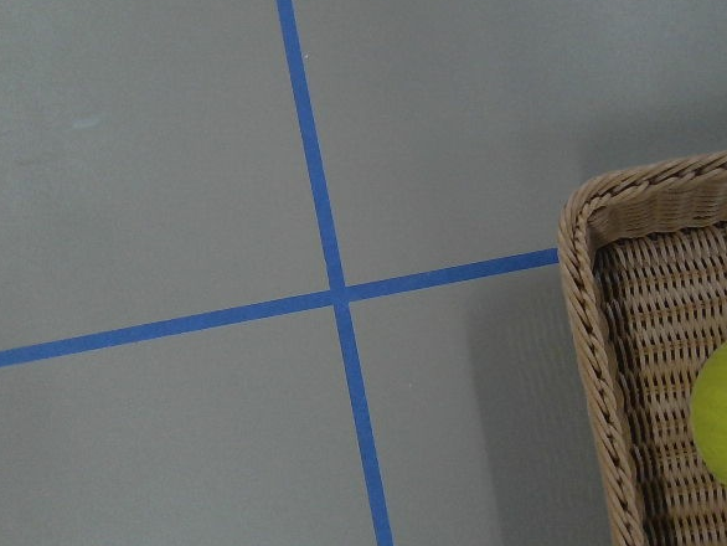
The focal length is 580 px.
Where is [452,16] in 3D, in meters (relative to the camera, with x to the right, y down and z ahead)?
(0.060, -0.174, 0.389)

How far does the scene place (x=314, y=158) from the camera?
1.268 ft

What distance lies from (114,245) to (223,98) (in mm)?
123

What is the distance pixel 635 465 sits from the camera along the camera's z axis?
351mm

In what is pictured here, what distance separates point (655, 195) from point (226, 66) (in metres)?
0.284

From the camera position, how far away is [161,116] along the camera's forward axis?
39.2 centimetres

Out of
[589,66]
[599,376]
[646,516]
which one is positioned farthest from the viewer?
[589,66]

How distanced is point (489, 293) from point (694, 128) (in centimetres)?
17.5

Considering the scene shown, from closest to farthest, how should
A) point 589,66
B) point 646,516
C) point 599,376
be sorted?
point 599,376, point 646,516, point 589,66

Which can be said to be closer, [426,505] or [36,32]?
[426,505]

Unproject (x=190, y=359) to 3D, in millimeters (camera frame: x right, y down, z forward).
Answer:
(-114, 57, 381)

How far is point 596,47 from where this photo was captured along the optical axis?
38.4cm

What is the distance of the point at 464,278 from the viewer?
1.236ft

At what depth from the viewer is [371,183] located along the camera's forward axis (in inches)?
15.11

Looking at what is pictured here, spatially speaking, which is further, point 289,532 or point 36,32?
point 36,32

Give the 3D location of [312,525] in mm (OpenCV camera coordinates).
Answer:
(-33, 162, 371)

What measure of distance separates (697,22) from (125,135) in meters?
0.393

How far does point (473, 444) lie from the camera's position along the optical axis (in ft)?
1.211

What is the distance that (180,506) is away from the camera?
375mm

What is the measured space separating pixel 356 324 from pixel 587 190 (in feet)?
0.534

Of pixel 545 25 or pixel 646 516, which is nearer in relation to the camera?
pixel 646 516

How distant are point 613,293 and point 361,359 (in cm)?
16.5

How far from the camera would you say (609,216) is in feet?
1.077
